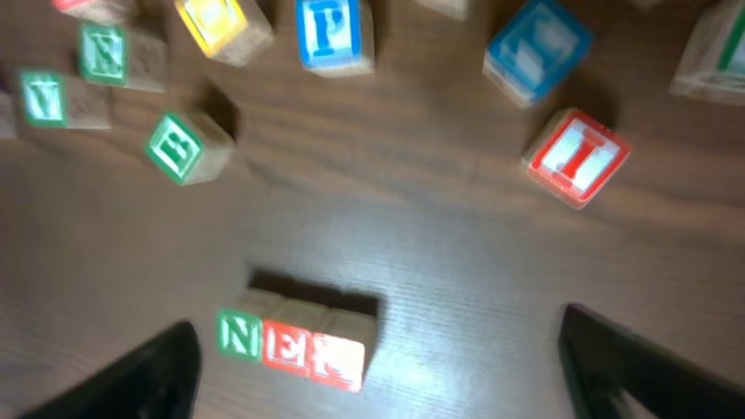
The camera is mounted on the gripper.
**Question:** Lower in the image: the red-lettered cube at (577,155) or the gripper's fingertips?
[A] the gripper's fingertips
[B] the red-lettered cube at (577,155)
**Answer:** A

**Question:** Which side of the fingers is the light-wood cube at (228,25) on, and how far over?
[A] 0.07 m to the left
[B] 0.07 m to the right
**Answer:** A

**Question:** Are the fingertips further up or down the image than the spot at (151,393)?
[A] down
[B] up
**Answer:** B

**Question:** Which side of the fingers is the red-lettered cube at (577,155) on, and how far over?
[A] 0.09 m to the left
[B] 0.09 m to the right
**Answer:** B

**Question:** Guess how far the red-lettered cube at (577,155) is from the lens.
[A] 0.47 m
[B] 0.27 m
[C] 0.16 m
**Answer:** C

